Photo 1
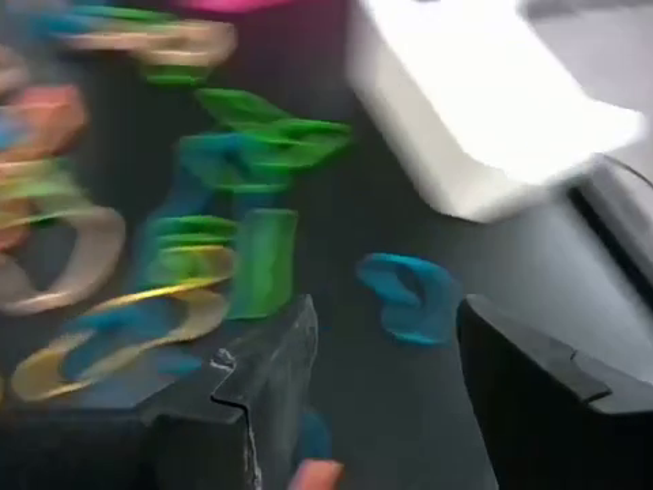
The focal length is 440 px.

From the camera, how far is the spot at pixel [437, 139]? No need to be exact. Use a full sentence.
From the viewpoint of this photo, the spot at pixel [437, 139] is 332 mm away.
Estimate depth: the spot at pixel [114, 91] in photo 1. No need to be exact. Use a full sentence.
The distance between the lens and the spot at pixel [114, 91] in photo 1 is 356 mm.
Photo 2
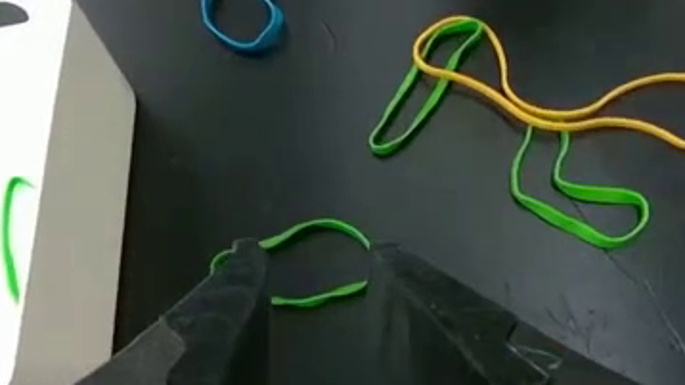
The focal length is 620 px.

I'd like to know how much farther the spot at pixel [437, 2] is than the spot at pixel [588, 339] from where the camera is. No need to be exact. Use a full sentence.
From the viewpoint, the spot at pixel [437, 2] is farther than the spot at pixel [588, 339] by approximately 61 mm.
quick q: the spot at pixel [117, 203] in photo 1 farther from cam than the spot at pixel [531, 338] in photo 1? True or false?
True
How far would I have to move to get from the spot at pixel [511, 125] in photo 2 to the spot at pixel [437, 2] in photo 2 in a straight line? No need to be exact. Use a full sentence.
The distance of the spot at pixel [511, 125] in photo 2 from the spot at pixel [437, 2] in photo 2 is about 76 mm.
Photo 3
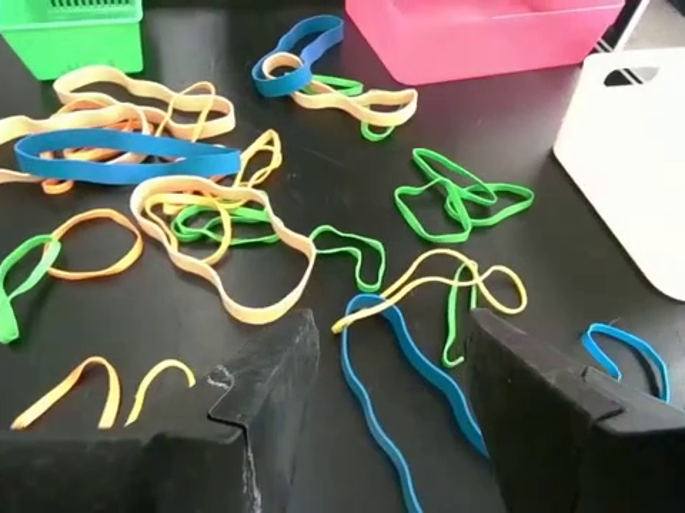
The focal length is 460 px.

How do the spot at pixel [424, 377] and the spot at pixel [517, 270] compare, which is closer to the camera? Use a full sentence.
Of the spot at pixel [424, 377] and the spot at pixel [517, 270], nearest the camera position is the spot at pixel [424, 377].
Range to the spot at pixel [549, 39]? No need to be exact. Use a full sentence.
The estimated depth of the spot at pixel [549, 39] from the camera is 458 mm.
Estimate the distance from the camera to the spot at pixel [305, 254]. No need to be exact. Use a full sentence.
The spot at pixel [305, 254] lies at roughly 322 mm from the camera.
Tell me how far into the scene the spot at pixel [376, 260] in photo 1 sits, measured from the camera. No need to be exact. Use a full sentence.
From where the picture was taken, the spot at pixel [376, 260] in photo 1 is about 320 mm away.
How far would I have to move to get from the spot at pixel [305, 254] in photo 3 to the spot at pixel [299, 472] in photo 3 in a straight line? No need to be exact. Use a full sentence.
From the spot at pixel [305, 254] in photo 3 to the spot at pixel [299, 472] in photo 3 it is 140 mm.
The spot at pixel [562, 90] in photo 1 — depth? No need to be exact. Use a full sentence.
The distance from the camera to the spot at pixel [562, 90] in photo 1 is 353 mm.
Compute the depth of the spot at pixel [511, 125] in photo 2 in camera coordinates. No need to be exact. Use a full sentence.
The estimated depth of the spot at pixel [511, 125] in photo 2 from the camera is 290 mm.
